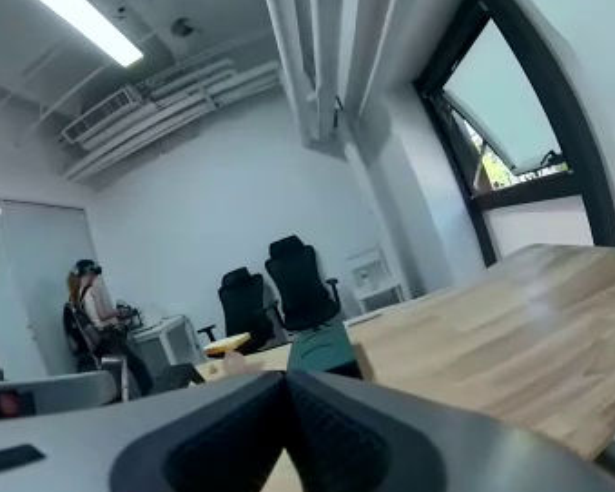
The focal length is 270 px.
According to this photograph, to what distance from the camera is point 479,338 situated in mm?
508

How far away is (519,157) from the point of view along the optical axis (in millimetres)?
1472

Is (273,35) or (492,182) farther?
(273,35)

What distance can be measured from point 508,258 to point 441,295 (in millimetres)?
315

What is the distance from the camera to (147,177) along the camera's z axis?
2.923m

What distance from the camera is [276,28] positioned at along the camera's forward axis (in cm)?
108.3

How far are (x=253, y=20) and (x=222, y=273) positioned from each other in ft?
8.768

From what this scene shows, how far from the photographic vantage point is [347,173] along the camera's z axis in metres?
2.842

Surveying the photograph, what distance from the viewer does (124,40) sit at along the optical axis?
1.470 m

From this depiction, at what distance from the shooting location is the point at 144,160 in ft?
9.603

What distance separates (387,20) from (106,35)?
74.11 inches

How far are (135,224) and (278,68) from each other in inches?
94.53

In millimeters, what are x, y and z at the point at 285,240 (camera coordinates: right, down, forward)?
(-223, -56, 2808)

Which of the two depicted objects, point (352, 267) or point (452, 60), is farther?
point (352, 267)

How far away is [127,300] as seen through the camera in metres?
2.926

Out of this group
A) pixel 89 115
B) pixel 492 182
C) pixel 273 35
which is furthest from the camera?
pixel 273 35

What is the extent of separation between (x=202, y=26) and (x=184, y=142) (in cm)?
130.7

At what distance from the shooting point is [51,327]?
191.0 centimetres

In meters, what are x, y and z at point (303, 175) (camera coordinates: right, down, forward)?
(-0.034, -0.754, 2.855)

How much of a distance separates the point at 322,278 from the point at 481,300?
87.54 inches

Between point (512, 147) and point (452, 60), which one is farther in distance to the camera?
point (512, 147)

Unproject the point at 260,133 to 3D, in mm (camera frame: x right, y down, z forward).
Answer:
(-514, -1251, 2866)

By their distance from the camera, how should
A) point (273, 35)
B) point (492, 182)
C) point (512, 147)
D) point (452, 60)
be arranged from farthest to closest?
point (273, 35) > point (492, 182) > point (512, 147) > point (452, 60)
